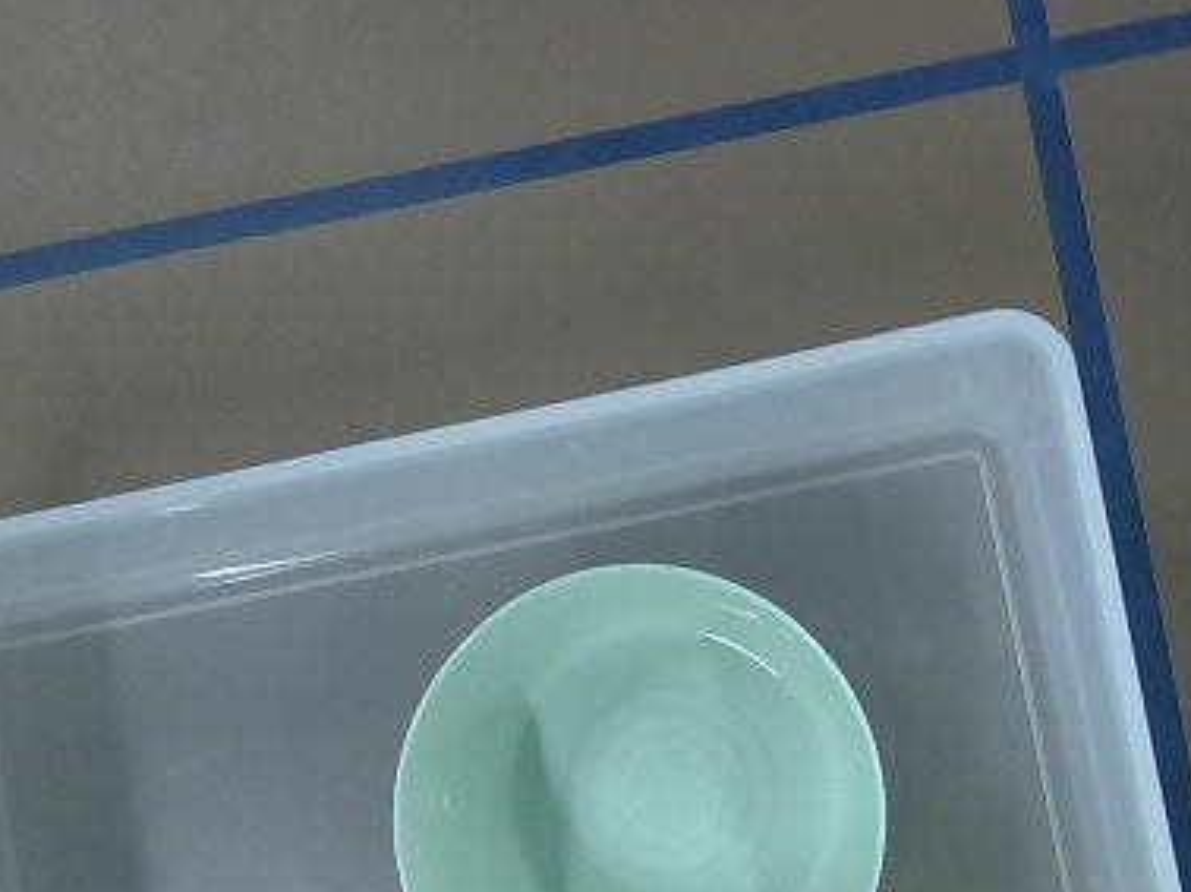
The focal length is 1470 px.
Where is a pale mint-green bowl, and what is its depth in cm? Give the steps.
Pixel: (641, 814)
Endpoints: (395, 819), (883, 819)
Size in the image = 883 - 395 = 488 px
True size: about 11.8 cm
Distance = focal length * true size / size in the image = 1470 * 11.8 / 488 = 35.5 cm
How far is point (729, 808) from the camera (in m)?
0.39
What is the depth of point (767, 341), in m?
0.40
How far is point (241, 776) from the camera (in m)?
0.40
